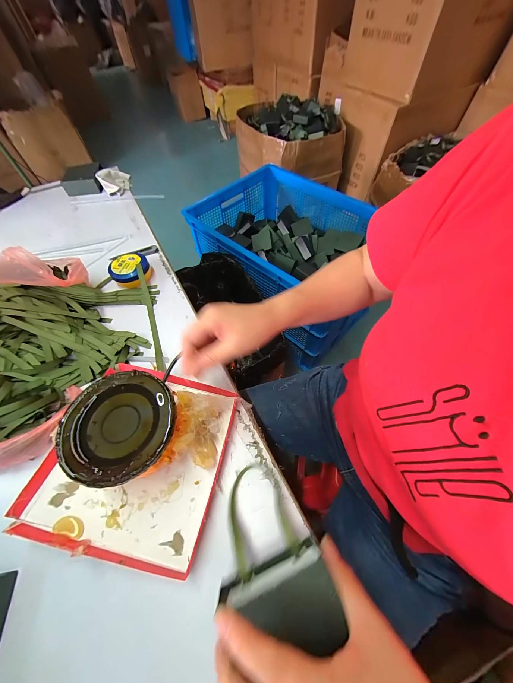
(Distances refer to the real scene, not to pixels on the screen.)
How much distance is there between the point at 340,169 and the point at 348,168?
0.054 meters

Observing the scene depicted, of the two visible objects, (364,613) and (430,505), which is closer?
(364,613)

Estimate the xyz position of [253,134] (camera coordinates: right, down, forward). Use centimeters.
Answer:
(-1.7, -113.4, 129.7)

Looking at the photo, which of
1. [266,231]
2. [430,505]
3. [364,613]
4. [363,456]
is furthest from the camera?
[266,231]

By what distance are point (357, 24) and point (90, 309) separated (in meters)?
1.994

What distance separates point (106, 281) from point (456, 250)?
0.537 meters

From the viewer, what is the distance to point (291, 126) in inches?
53.30

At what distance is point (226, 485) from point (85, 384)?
25.5 cm

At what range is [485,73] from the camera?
1369 millimetres

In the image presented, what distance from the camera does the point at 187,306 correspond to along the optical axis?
43.7cm

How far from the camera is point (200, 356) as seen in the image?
0.881 feet

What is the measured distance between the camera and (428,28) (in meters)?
1.126

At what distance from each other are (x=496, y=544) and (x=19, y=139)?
2.917m

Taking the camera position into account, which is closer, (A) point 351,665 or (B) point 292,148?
(A) point 351,665

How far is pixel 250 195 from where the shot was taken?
1.180m

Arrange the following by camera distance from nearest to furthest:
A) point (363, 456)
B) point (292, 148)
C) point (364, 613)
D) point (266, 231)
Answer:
point (364, 613)
point (363, 456)
point (266, 231)
point (292, 148)

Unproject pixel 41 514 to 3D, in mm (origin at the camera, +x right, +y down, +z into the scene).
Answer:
(-235, 190, 260)

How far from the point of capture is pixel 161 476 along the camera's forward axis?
11.35 inches

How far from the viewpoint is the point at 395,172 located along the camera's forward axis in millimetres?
1200

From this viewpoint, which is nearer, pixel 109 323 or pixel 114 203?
pixel 109 323

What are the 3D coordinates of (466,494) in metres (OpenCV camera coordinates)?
(0.158, 0.115, 0.179)

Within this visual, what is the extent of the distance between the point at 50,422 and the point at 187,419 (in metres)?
0.185

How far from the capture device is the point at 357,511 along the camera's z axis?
1.314ft
